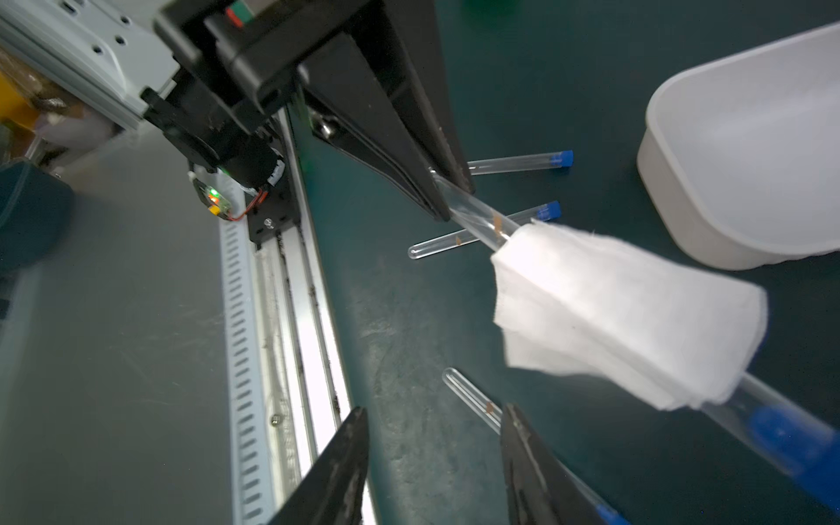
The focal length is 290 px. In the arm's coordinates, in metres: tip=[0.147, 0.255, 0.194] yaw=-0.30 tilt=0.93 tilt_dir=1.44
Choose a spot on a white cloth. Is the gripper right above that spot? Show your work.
White cloth: pixel (619, 314)
Going straight down, the gripper lands at: (478, 414)
Offset right in the image ≈ 0.058 m
Offset up in the image ≈ 0.028 m
Image right, in the arm's axes = (cos(yaw), sin(yaw)) = (cos(-0.30), sin(-0.30)) = (0.955, -0.296)
Image up, in the arm's axes = (-sin(yaw), cos(yaw)) = (0.296, 0.955)
Move = offset right × image right + offset up × image up = 0.058 × (0.955, -0.296) + 0.028 × (0.296, 0.955) = (0.064, 0.010) m
Target = tip + move = (0.147, 0.255) + (0.064, 0.010) = (0.211, 0.265) m
Distance to move = √(0.064² + 0.010²) = 0.065 m
Lined up (within 0.02 m)? 0.065 ≥ 0.02, so no
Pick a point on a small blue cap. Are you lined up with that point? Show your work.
Small blue cap: pixel (549, 210)
Going straight down, the gripper lands at: (478, 414)
Offset right in the image ≈ 0.086 m
Offset up in the image ≈ 0.179 m
Image right, in the arm's axes = (cos(yaw), sin(yaw)) = (cos(-0.30), sin(-0.30)) = (0.955, -0.296)
Image up, in the arm's axes = (-sin(yaw), cos(yaw)) = (0.296, 0.955)
Move = offset right × image right + offset up × image up = 0.086 × (0.955, -0.296) + 0.179 × (0.296, 0.955) = (0.135, 0.145) m
Target = tip + move = (0.147, 0.255) + (0.135, 0.145) = (0.282, 0.400) m
Distance to move = √(0.135² + 0.145²) = 0.198 m
Lined up (within 0.02 m)? 0.198 ≥ 0.02, so no
